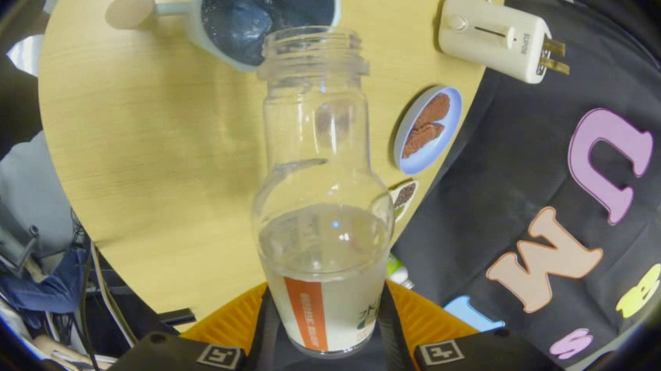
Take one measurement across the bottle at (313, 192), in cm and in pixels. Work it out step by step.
Real span ≈ 5.0 cm
Edge pixels: (259, 192), (388, 192)
Span in pixels = 388 - 259 = 129 px
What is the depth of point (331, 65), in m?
0.07
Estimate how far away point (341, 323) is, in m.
0.10
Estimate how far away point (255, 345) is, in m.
0.07
